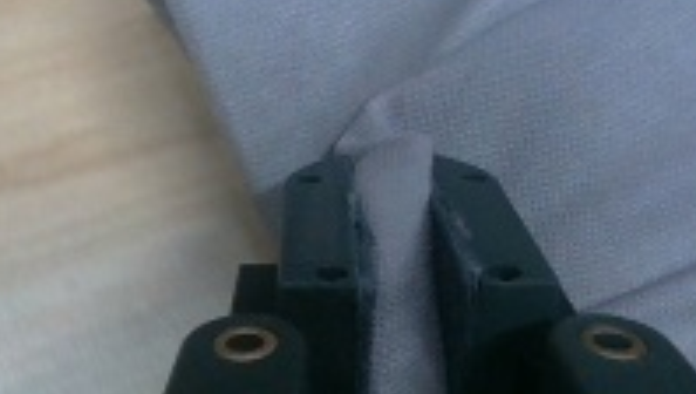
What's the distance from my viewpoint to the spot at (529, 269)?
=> 8.0 cm
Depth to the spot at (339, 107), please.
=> 11.2 cm
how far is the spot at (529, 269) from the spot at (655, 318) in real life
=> 3.3 cm
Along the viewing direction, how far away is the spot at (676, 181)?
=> 10.9 cm
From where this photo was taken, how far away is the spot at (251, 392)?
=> 6.6 cm
